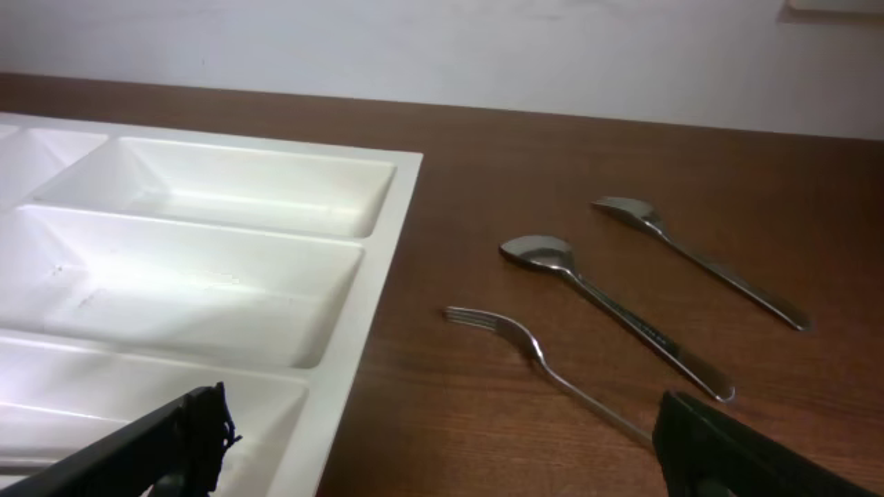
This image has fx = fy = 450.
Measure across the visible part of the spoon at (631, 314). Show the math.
True span ≈ 17.4 cm
Opposite edges: (518, 239), (729, 380)
Span in the image = √((729 - 518)² + (380 - 239)²) = 254 px
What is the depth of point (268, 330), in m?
0.296
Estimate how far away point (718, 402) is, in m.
0.268
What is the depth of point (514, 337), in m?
0.300
